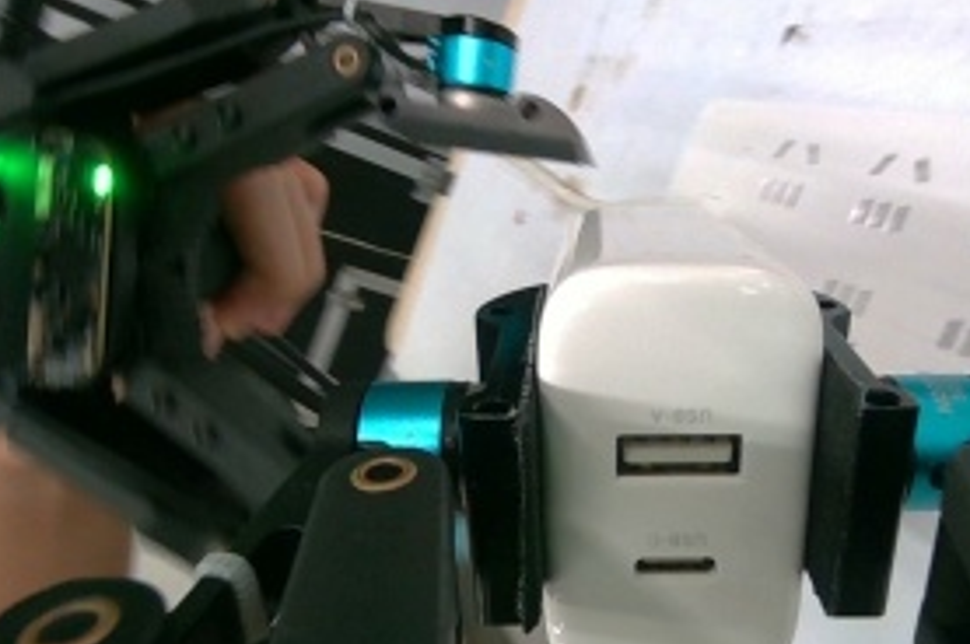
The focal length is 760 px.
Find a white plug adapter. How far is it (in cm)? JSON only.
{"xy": [681, 327], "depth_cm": 8.5}
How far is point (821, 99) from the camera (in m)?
0.284
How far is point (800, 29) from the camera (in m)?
0.304
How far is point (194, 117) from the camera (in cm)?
14.7
